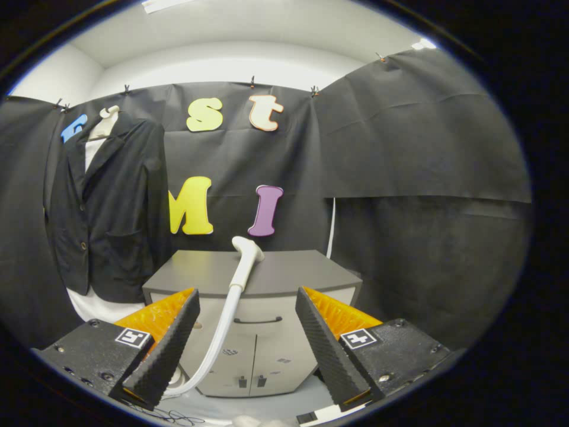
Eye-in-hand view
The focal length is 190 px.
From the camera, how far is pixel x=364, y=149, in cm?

70 cm

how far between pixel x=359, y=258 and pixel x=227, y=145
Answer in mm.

896 mm

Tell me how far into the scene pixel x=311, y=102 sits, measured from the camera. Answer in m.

0.96 m

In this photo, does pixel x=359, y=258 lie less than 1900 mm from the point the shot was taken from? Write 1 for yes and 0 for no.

1

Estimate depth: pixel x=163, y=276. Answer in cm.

38 cm

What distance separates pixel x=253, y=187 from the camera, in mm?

937 mm

